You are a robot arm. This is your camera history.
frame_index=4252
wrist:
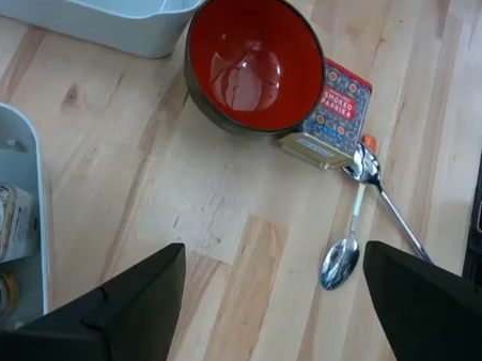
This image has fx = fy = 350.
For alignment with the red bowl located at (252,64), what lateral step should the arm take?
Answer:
0.4 cm to the left
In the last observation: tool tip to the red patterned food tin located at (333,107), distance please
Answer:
roughly 23.2 cm
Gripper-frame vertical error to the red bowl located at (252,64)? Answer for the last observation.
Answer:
6.0 cm up
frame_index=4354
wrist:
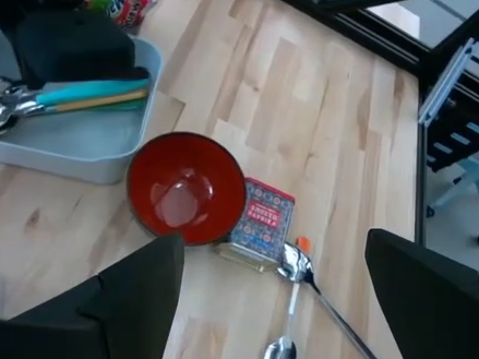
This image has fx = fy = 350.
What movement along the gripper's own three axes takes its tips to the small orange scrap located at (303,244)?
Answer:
6.0 cm to the right, 15.9 cm down, 27.6 cm forward
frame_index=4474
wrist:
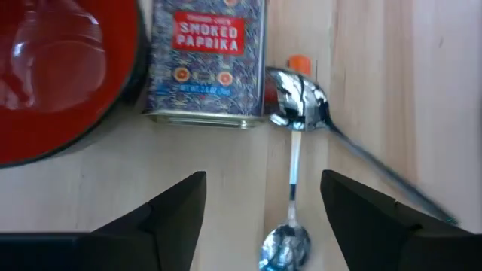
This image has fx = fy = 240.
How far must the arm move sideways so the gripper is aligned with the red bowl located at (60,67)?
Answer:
10.7 cm to the left
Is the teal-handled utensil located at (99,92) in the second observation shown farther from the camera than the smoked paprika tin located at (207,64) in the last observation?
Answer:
yes
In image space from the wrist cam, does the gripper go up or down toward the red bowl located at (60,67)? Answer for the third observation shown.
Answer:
up
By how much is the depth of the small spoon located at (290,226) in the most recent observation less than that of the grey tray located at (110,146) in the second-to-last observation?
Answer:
21.4 cm
